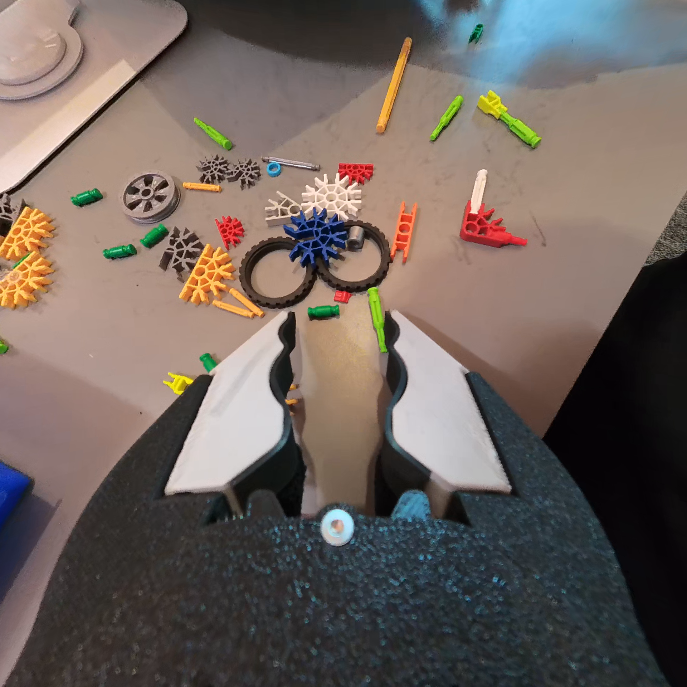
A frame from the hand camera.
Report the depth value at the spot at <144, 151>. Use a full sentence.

The spot at <144, 151> sits 207 millimeters from the camera.

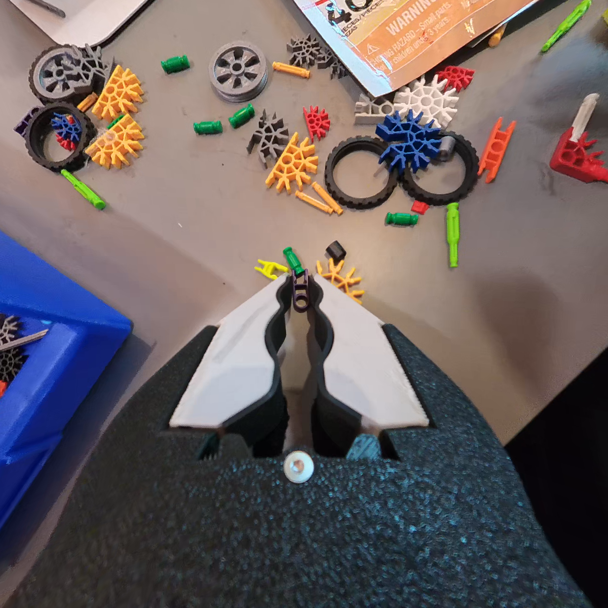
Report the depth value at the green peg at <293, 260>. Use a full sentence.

The green peg at <293, 260> sits 150 millimeters from the camera.

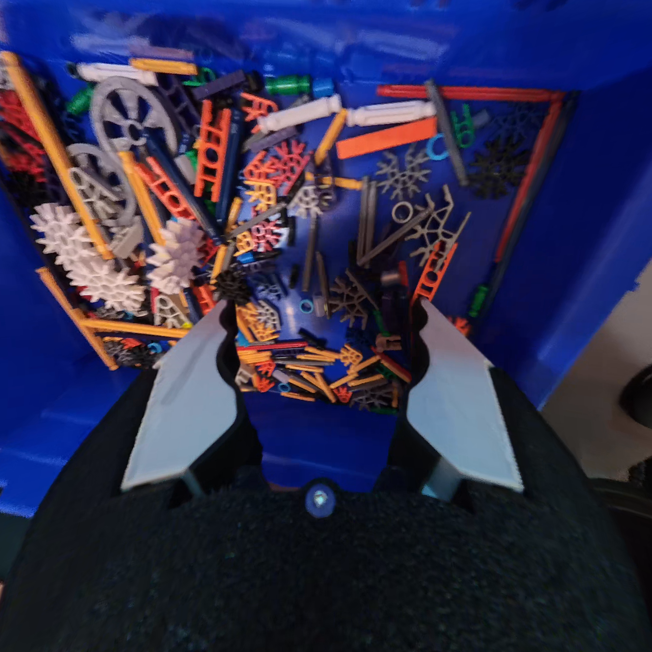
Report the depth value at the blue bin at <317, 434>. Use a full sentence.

The blue bin at <317, 434> sits 186 millimeters from the camera.

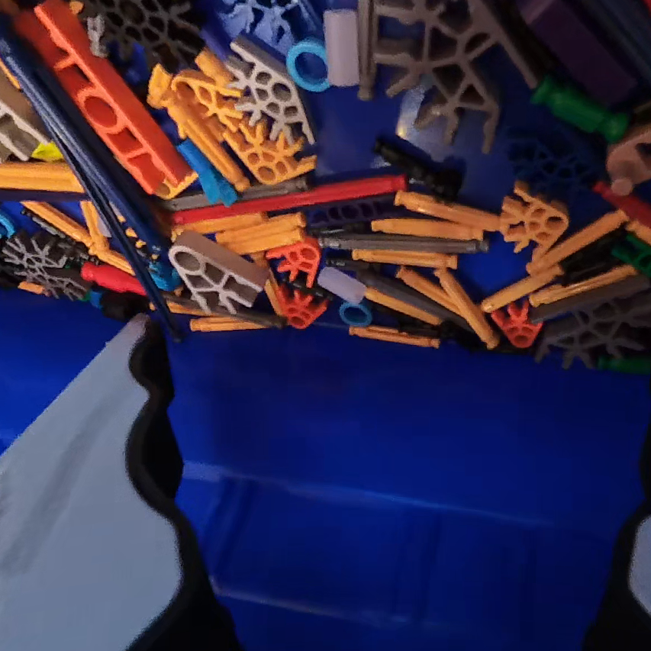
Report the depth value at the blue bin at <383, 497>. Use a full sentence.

The blue bin at <383, 497> sits 146 millimeters from the camera.

